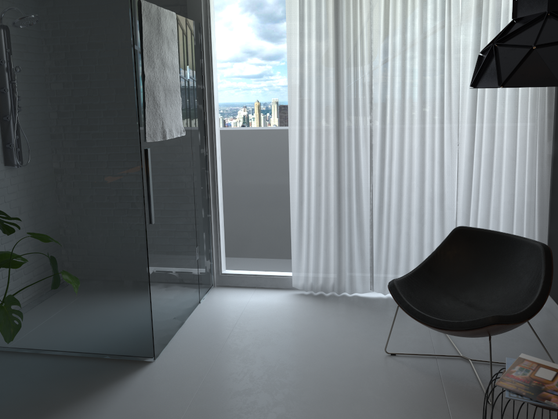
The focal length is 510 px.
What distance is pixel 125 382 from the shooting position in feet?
9.60

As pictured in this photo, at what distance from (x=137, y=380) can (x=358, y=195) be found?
6.36 ft

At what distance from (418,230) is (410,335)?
2.64 ft

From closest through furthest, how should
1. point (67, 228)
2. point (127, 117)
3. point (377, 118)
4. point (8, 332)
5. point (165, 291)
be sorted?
point (8, 332) → point (127, 117) → point (67, 228) → point (165, 291) → point (377, 118)

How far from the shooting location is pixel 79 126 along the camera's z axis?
2.88m

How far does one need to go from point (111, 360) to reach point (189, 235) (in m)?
0.96

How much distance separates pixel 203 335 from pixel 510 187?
235 centimetres

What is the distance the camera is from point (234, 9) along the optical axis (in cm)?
380

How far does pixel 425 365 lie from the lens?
3.02m

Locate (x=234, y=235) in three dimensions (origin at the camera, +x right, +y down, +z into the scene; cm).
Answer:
(-37, 21, 422)

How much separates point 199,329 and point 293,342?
0.66 metres

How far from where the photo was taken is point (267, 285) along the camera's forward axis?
4.21 meters

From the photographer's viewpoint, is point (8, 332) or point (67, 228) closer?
point (8, 332)

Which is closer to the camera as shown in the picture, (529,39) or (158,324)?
(529,39)

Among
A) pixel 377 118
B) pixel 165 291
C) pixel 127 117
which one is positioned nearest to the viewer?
pixel 127 117

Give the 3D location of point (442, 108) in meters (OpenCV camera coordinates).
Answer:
(1.14, -0.70, 3.55)

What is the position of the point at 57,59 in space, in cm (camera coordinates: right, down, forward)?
(-124, -84, 281)

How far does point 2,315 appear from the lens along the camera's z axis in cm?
239

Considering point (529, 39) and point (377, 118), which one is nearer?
point (529, 39)

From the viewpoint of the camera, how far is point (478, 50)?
11.2 ft

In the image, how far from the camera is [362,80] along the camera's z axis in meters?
3.62

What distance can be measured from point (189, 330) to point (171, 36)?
6.38 ft

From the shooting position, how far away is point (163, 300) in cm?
324
